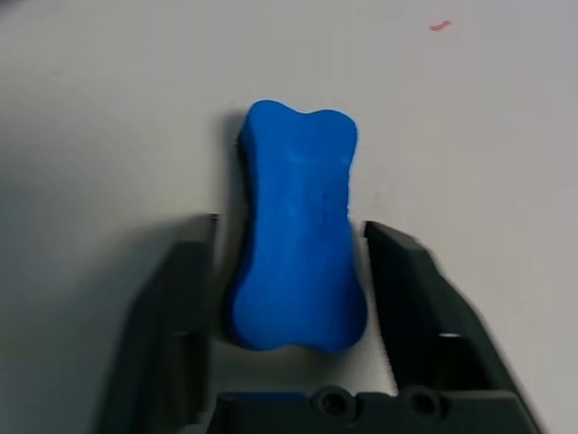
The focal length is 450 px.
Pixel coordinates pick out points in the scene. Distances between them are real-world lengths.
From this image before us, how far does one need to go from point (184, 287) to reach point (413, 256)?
54mm

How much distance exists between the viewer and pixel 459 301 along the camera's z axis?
9.6 centimetres

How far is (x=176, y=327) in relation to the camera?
0.09 m

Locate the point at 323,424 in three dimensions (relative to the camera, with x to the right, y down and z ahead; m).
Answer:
(0.005, 0.029, 0.063)

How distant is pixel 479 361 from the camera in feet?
0.27

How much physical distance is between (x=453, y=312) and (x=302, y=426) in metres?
0.04

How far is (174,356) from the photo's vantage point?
0.271 feet

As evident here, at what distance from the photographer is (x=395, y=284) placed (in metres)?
0.11

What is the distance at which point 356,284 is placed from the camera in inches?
5.22

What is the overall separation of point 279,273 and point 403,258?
34mm

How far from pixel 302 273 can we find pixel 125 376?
62 millimetres

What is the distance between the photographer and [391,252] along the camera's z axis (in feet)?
0.38

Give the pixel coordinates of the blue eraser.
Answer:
(298, 162)

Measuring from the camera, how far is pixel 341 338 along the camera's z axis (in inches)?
5.06

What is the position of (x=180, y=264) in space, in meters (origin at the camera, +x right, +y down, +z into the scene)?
(-0.024, 0.010, 0.100)
